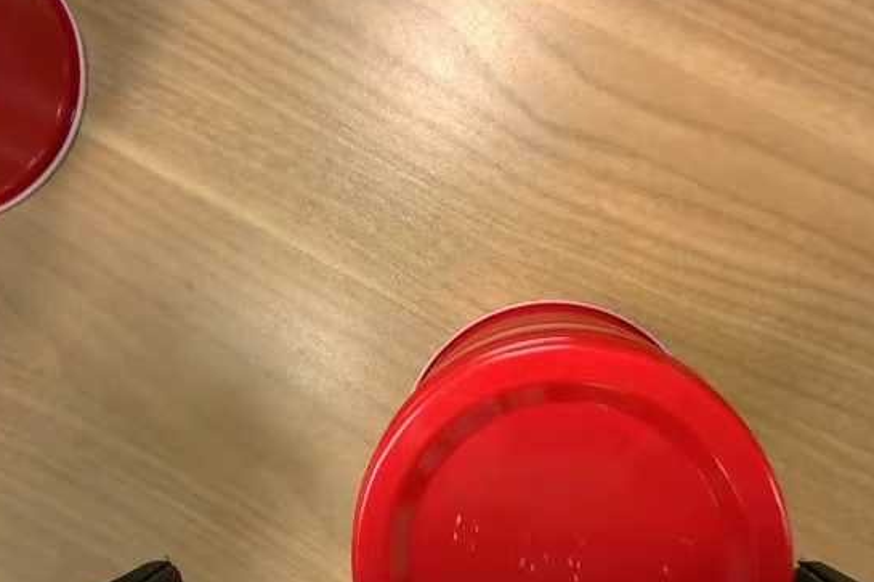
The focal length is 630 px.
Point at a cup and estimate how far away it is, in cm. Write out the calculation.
Position in the image: (573, 542)
Endpoints: (355, 525), (788, 525)
Size in the image = 788 - 355 = 433 px
Real size ≈ 6.0 cm
Distance from the camera = focal length × real size / size in the image = 630 × 6.0 / 433 = 8.7 cm
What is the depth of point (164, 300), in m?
0.211
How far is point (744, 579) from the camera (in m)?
0.084
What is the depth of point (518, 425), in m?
0.087
